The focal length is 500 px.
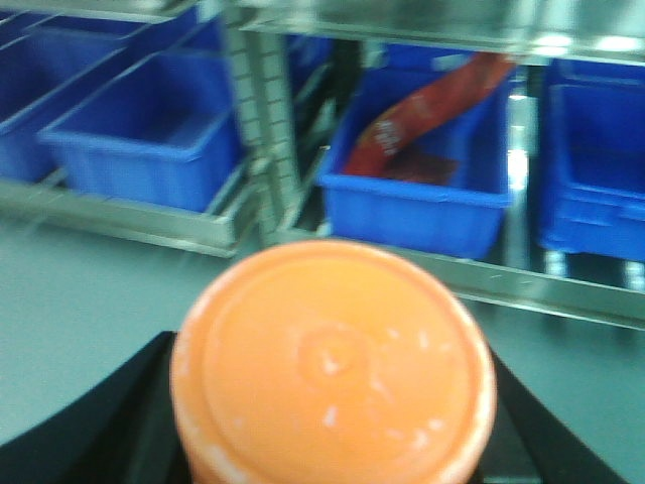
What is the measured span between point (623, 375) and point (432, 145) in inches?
27.12

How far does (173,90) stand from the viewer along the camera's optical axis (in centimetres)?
144.6

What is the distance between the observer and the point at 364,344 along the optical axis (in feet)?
0.292

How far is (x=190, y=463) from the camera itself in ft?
0.268

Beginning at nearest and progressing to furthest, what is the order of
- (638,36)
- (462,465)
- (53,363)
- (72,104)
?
(462,465)
(638,36)
(53,363)
(72,104)

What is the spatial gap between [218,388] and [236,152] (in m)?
1.154

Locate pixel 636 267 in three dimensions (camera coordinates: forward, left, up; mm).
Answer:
(1052, -683, -101)

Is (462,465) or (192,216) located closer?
(462,465)

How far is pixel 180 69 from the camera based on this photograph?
1.401 m

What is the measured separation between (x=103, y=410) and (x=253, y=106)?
3.031ft

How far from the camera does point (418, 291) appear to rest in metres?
0.098

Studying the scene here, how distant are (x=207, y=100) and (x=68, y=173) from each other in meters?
0.449

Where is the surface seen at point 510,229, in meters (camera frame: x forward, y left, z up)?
(1.172, -0.468, -0.022)

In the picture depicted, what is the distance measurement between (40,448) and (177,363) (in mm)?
23

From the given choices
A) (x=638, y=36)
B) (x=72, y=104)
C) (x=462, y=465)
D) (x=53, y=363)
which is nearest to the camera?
(x=462, y=465)

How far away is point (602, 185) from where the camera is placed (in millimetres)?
1230

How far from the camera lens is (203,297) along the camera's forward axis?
0.098 metres

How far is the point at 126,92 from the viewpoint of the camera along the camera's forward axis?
1307mm

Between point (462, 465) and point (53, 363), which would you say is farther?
point (53, 363)

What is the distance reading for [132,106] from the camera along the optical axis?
133.9 cm

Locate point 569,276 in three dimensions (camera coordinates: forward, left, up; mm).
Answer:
(1082, -559, -123)

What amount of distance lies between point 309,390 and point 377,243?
40.82 inches

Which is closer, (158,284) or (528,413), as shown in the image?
(528,413)
